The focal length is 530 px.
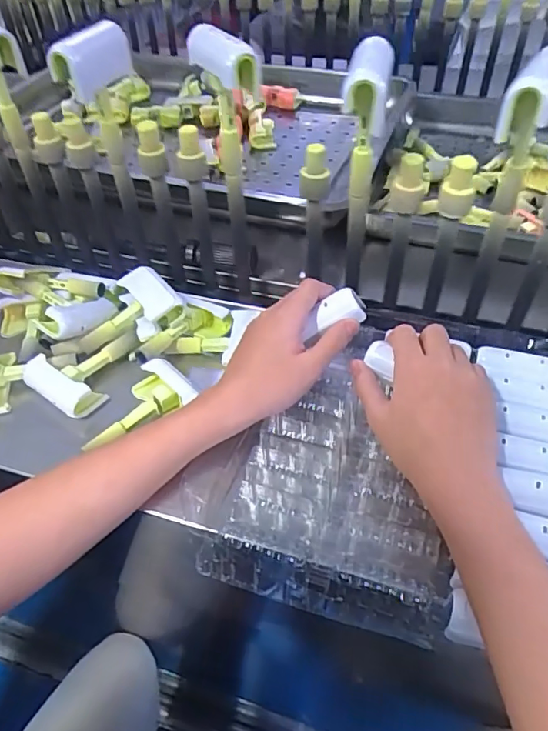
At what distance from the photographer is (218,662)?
1.007 metres

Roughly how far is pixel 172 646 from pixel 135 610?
432 mm

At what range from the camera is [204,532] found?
401 mm

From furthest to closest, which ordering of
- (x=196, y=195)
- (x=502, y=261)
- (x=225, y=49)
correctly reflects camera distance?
1. (x=502, y=261)
2. (x=196, y=195)
3. (x=225, y=49)

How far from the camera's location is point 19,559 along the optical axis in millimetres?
355

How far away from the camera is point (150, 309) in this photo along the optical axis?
0.496 meters

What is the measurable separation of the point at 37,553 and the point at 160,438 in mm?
112

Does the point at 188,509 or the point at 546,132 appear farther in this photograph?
the point at 546,132

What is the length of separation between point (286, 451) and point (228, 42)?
0.292 meters

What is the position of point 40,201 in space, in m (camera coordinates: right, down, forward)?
(-0.238, -0.166, 0.537)

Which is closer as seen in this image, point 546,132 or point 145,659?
point 145,659

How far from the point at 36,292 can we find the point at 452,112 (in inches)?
25.33

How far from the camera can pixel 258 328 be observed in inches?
16.54

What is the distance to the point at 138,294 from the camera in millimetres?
505

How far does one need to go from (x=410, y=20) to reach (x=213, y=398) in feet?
2.431

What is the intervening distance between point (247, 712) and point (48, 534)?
81.8cm

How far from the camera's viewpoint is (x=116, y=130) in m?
0.436

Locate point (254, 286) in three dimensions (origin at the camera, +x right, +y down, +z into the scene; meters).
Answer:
(-0.022, -0.087, 0.580)

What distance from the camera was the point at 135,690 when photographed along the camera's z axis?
0.631m

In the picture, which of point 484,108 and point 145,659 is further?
point 484,108

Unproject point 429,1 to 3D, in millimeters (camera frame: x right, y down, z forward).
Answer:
(243, -567, 822)

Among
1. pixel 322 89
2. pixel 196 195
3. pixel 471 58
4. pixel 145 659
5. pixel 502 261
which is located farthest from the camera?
pixel 471 58

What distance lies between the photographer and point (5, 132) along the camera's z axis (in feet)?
1.606
